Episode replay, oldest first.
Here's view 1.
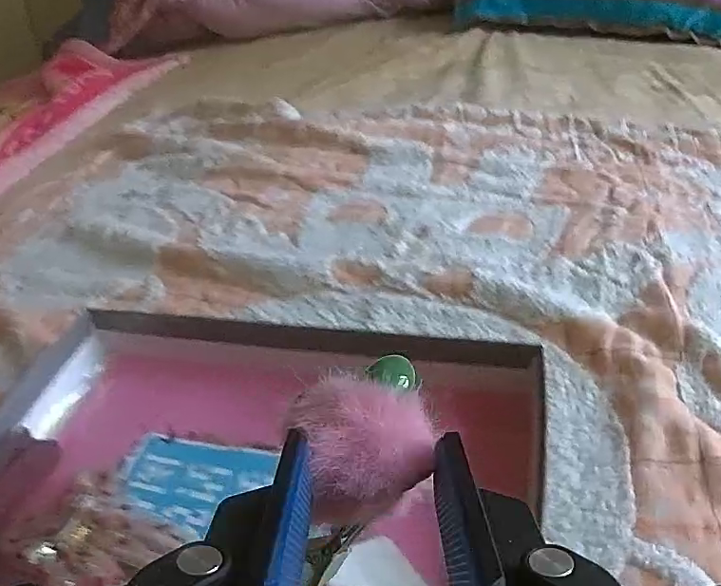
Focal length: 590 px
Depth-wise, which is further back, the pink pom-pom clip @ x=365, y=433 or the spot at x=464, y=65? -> spot at x=464, y=65
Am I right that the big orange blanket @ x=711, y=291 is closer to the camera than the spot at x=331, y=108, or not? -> yes
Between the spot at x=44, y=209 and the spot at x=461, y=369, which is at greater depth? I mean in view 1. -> spot at x=44, y=209
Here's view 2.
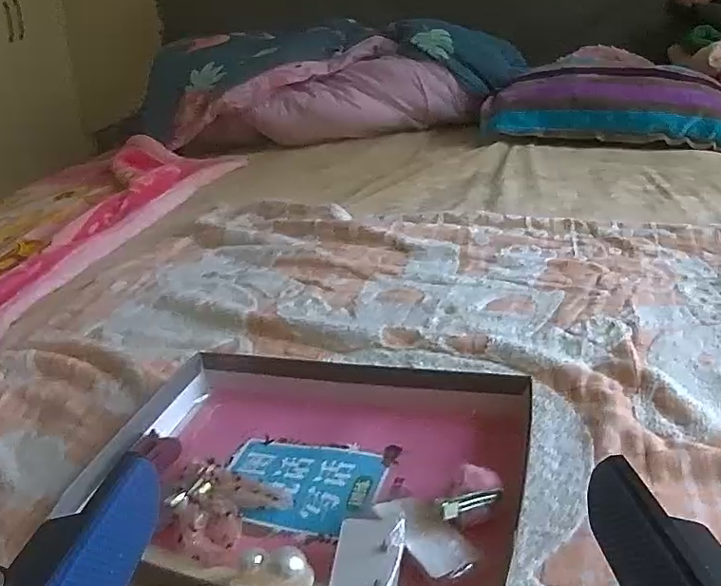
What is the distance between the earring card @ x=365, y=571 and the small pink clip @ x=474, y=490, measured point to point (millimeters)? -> 85
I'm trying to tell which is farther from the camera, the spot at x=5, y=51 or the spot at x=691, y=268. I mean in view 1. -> spot at x=5, y=51
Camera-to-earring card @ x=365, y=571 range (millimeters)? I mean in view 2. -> 311
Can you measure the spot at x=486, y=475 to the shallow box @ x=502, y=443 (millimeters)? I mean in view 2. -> 76
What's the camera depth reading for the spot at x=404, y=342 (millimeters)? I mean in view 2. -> 563
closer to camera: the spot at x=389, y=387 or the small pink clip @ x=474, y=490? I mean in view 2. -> small pink clip @ x=474, y=490
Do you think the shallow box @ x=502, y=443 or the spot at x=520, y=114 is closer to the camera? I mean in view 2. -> shallow box @ x=502, y=443
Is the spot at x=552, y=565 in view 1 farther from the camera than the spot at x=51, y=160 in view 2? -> no
